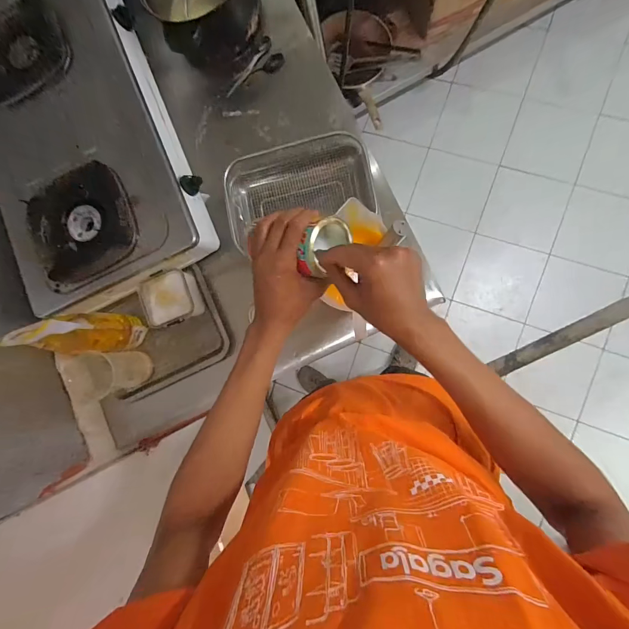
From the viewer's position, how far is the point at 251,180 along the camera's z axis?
73.0 cm

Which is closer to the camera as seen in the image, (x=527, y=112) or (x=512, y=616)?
(x=512, y=616)

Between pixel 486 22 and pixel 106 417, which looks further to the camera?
pixel 486 22

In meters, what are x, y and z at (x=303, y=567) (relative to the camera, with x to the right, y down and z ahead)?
(-0.008, 0.179, 0.239)

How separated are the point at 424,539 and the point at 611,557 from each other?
135mm

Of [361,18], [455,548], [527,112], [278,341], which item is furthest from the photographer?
[527,112]

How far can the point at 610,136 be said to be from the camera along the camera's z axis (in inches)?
56.16

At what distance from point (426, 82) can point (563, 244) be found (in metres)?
0.884

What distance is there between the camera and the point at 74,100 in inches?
27.72

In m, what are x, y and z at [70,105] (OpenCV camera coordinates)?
(-0.513, -0.438, 0.707)

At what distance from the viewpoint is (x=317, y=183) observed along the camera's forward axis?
0.730 metres

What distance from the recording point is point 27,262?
2.317 ft

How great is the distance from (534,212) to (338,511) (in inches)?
60.15

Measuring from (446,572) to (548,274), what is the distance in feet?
4.782

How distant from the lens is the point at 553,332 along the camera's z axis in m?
1.330

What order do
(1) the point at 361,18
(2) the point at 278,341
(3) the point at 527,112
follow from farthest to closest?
(3) the point at 527,112 > (1) the point at 361,18 > (2) the point at 278,341

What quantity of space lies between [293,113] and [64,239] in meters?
0.564

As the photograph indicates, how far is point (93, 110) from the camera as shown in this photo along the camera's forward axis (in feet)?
2.316

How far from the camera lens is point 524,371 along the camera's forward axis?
4.430 ft

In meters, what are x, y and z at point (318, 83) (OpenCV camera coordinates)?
(0.010, -0.505, 0.735)

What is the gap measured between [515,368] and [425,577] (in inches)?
53.87

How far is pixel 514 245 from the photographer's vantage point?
1379 millimetres

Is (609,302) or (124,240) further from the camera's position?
(609,302)
